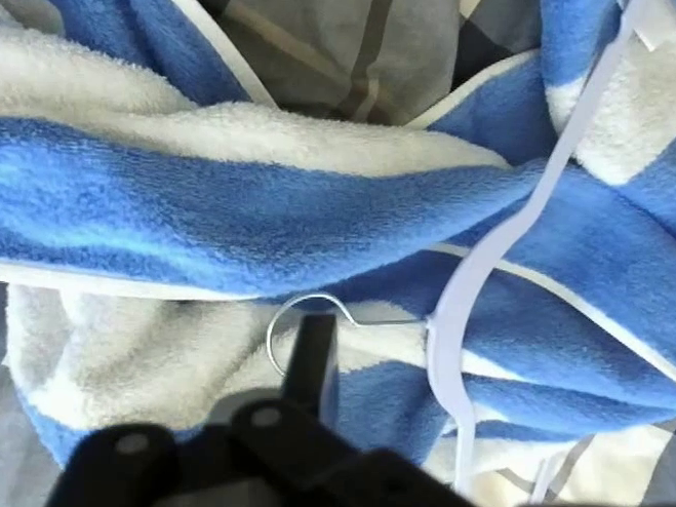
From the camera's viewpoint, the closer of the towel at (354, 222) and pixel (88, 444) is pixel (88, 444).
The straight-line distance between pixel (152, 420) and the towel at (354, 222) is 0.124 m.
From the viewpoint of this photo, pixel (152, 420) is 0.339 m away.
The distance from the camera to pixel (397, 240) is 0.349 m.
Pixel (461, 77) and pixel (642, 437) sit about 0.294 m from each other.
